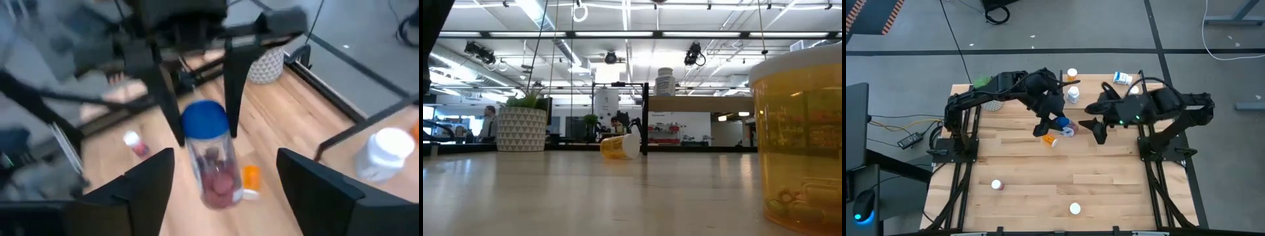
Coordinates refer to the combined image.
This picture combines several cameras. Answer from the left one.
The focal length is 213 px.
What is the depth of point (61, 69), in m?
0.878
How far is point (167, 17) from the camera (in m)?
0.154
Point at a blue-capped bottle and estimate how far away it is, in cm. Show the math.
Position in the image: (208, 154)
Edges: (199, 100), (224, 207)
Apparent size = sqrt((224 - 199)**2 + (207 - 100)**2) = 110 px
Physical size ~ 9.3 cm
Distance = focal length * physical size / apparent size = 213 * 9.3 / 110 = 18.0 cm
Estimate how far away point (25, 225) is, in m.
0.035
